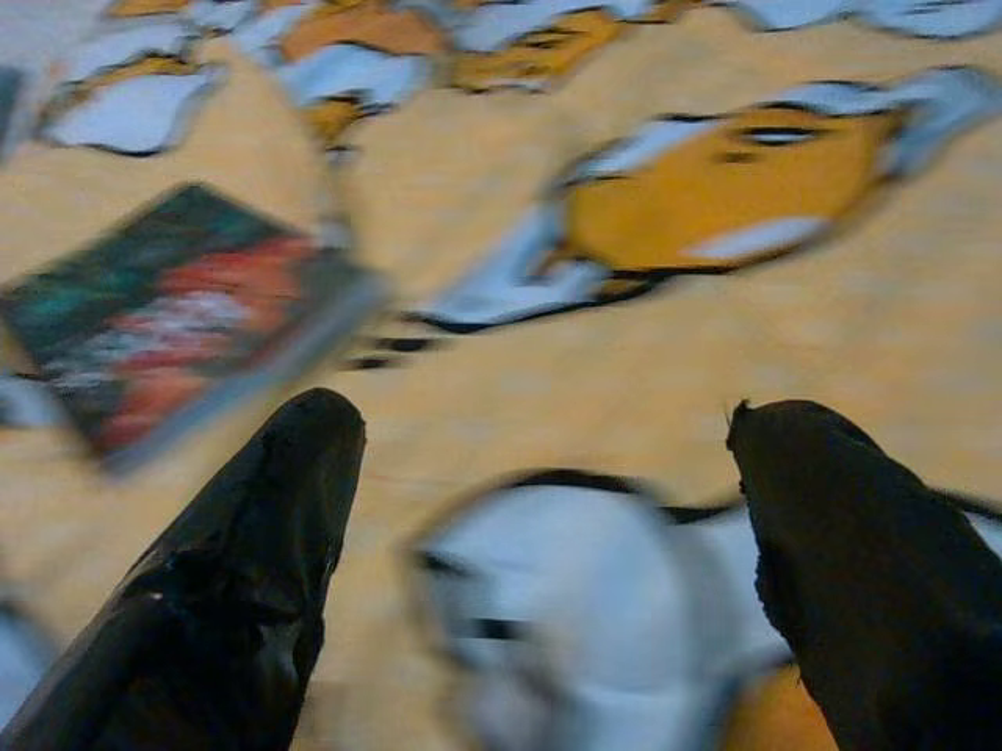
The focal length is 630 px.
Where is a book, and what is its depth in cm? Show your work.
Location: (199, 304)
Edge pixels: (50, 388), (310, 237)
Size in the image = √((310 - 50)² + (388 - 237)²) = 301 px
Physical size ≈ 12.9 cm
Distance from the camera = focal length × physical size / size in the image = 630 × 12.9 / 301 = 27.0 cm
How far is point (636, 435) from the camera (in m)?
0.20
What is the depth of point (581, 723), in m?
0.16
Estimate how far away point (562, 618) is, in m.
0.17
